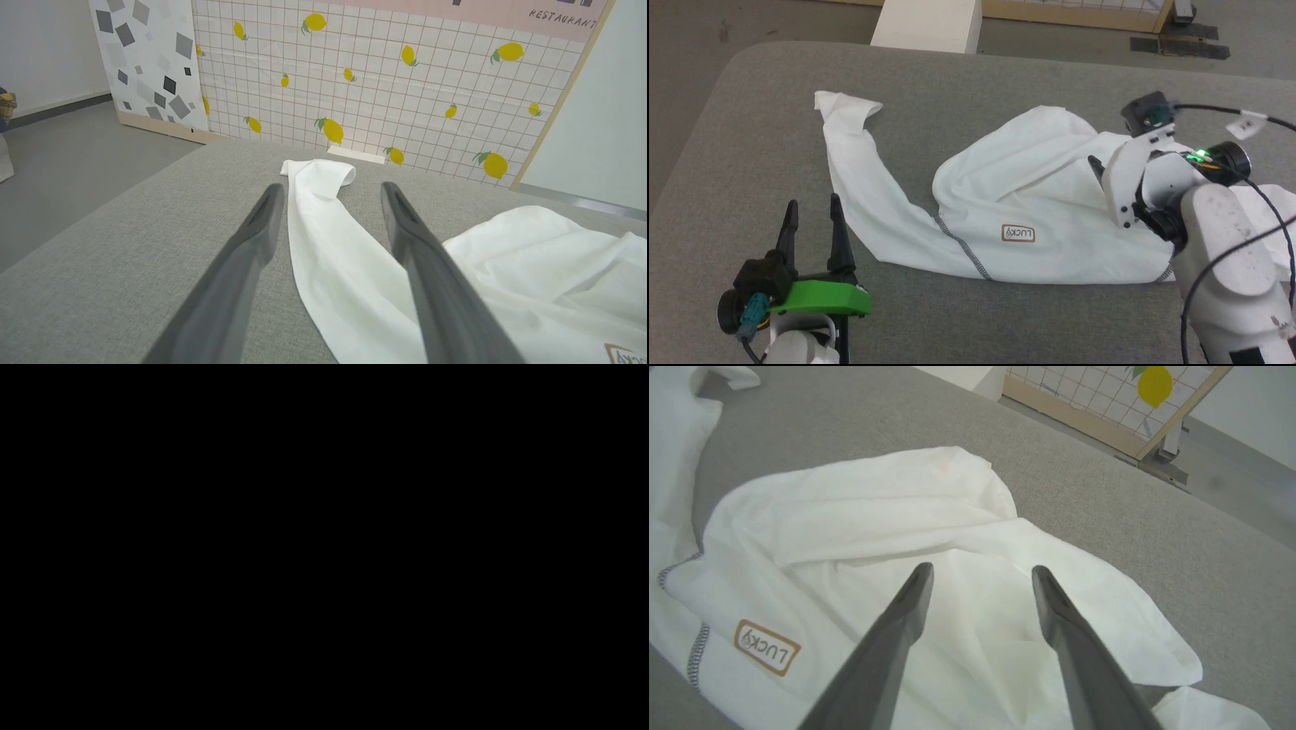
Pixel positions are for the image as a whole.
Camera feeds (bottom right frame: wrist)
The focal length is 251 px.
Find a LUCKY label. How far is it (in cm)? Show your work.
Pixel: (766, 647)
Edges: (755, 660), (772, 631)
Size in the image = sqrt((772 - 755)^2 + (660 - 631)^2) = 34 px
Real size: about 2.2 cm
Distance = focal length * real size / size in the image = 251 * 2.2 / 34 = 16.2 cm
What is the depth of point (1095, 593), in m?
0.186
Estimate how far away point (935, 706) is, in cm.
16.0
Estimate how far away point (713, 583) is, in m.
0.175
